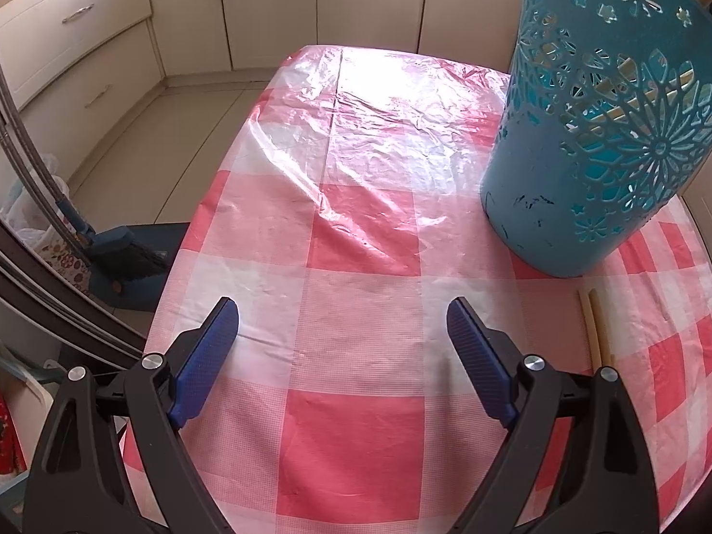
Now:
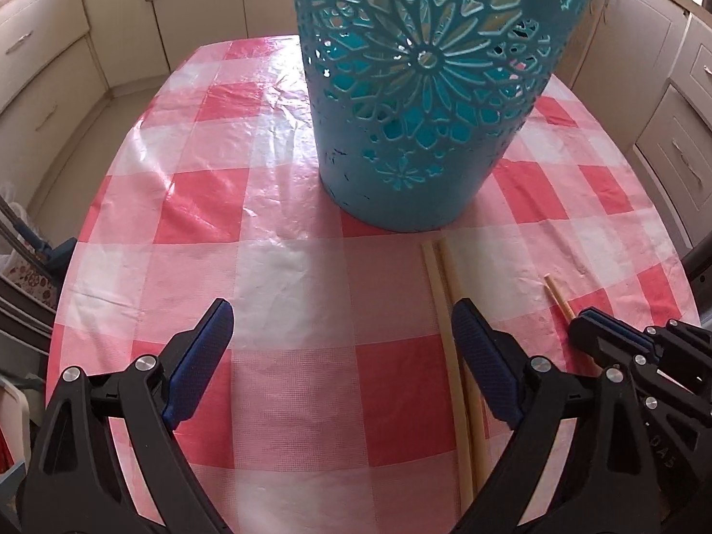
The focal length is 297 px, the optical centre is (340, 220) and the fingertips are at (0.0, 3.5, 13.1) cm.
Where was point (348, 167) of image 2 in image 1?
[546, 214]
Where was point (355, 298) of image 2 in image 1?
[531, 340]
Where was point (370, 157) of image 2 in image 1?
[576, 211]
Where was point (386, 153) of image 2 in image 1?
[593, 210]
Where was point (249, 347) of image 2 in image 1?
[442, 393]
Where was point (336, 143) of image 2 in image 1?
[546, 192]
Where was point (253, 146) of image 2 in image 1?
[408, 168]
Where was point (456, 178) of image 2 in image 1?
[622, 236]
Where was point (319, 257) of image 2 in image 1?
[500, 299]
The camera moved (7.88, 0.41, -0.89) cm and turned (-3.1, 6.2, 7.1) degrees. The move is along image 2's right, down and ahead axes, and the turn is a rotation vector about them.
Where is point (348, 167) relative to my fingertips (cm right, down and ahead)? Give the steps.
In image 1: (546, 214)
Lens distortion: too large to triangulate
Depth by eye ≈ 13.3 cm
Right of the camera = (x - centre x) · depth / focal length = (348 - 340) · 13.3 / 297 = 0.4 cm
Down from the camera = (y - centre y) · depth / focal length = (167 - 220) · 13.3 / 297 = -2.4 cm
Offset = (right, down, depth) - fingertips = (0.4, -2.4, 13.3) - (0.0, 3.5, 13.1) = (0.4, -5.9, 0.2) cm
Would closing now pinch that exact spot? no
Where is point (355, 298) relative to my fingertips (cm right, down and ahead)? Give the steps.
In image 1: (531, 340)
Lens distortion: too large to triangulate
Depth by eye ≈ 13.5 cm
Right of the camera = (x - centre x) · depth / focal length = (355 - 340) · 13.5 / 297 = 0.7 cm
Down from the camera = (y - centre y) · depth / focal length = (298 - 220) · 13.5 / 297 = 3.5 cm
Offset = (right, down, depth) - fingertips = (0.7, 3.5, 13.5) - (0.0, 3.5, 13.1) = (0.7, 0.0, 0.4) cm
Would closing now pinch that exact spot? yes
